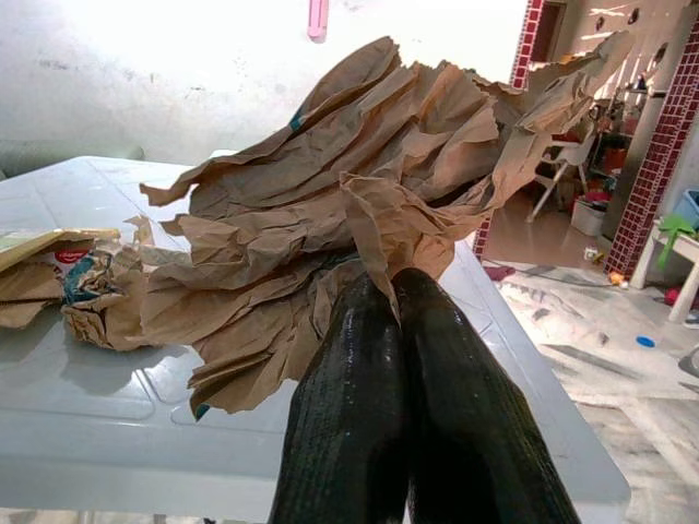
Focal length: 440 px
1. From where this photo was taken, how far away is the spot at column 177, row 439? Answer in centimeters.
26.6 cm.
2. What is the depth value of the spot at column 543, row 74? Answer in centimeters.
11.9 cm.
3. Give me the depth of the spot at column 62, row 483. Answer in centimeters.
24.5 cm.
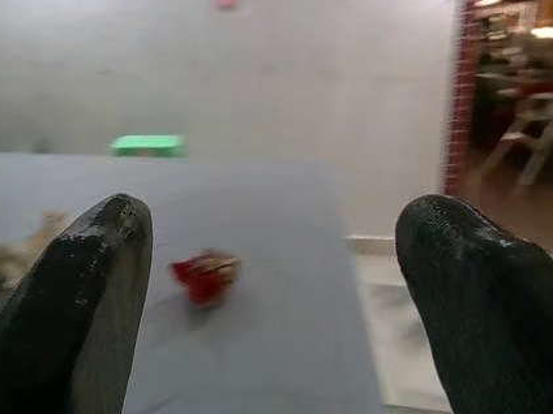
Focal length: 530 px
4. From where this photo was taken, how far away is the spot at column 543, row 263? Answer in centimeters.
7.5 cm.
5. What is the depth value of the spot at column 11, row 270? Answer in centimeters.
44.9 cm.
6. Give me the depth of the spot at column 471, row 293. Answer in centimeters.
7.9 cm.
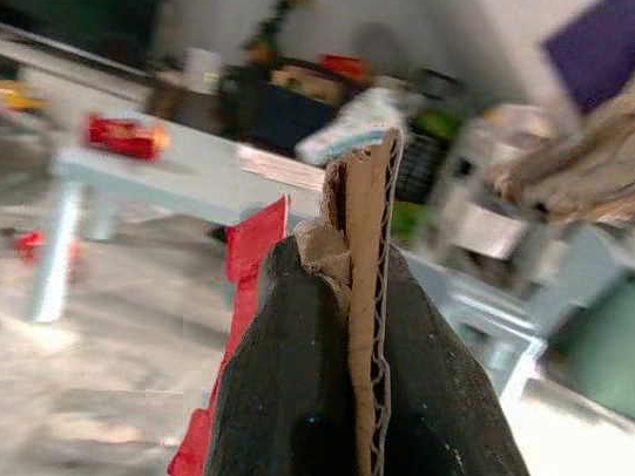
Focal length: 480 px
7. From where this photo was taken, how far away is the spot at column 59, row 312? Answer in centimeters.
122.4 cm.
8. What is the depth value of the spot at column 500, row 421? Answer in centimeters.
6.5 cm.
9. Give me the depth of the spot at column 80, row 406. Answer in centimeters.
103.2 cm.
